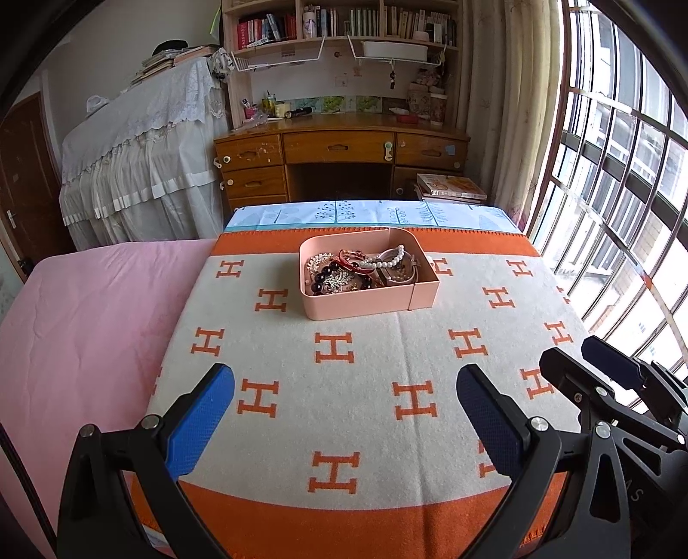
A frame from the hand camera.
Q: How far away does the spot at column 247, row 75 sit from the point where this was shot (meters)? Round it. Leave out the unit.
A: 1.08
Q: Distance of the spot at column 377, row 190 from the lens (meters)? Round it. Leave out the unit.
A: 1.45
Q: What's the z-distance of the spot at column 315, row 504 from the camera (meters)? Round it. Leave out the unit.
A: 0.19
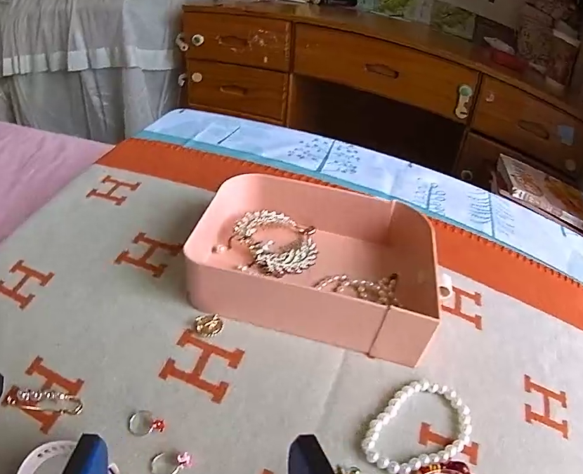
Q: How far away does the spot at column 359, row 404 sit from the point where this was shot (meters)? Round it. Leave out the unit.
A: 0.25
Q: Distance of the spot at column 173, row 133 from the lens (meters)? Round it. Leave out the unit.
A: 0.53
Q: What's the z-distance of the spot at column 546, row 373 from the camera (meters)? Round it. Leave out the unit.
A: 0.30
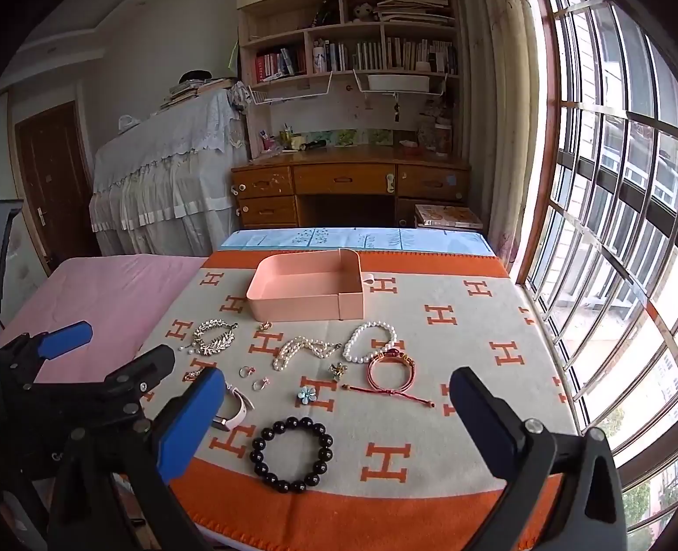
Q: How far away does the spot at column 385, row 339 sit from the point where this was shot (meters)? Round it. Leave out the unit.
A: 0.36
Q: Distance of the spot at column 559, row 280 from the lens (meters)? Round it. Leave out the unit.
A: 0.68
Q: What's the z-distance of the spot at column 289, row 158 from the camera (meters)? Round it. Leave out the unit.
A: 1.26
